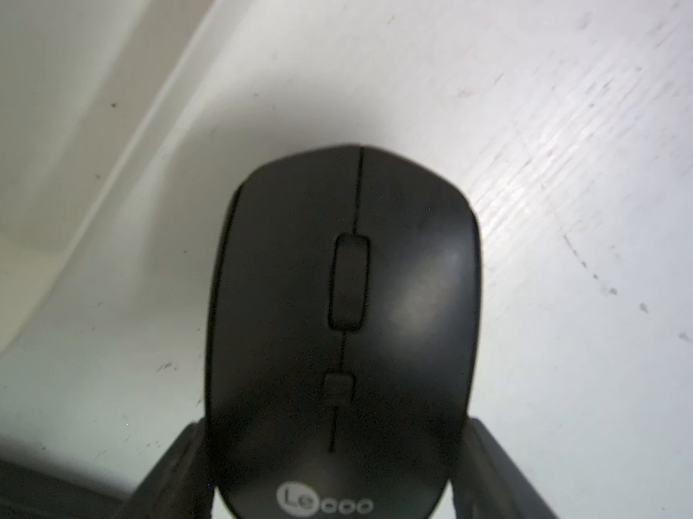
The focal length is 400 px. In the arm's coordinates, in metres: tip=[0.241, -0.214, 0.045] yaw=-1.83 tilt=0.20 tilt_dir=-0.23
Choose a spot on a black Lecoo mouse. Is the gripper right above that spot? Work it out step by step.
Black Lecoo mouse: at (346, 342)
Going straight down, the gripper lands at: (340, 437)
Error right in the picture ≈ 0.002 m
Error up in the picture ≈ 0.025 m
Picture right, in the arm's axes = (cos(yaw), sin(yaw)) = (cos(-1.83), sin(-1.83)) = (-0.256, -0.967)
Picture up, in the arm's axes = (-sin(yaw), cos(yaw)) = (0.967, -0.256)
Move = error right * picture right + error up * picture up = 0.002 * (-0.256, -0.967) + 0.025 * (0.967, -0.256) = (0.024, -0.008) m
Goal = tip + move = (0.241, -0.214) + (0.024, -0.008) = (0.265, -0.222) m
Distance to move = sqrt(0.024^2 + (-0.008)^2) = 0.025 m
Lined up (within 0.02 m)? 0.025 >= 0.02, so no
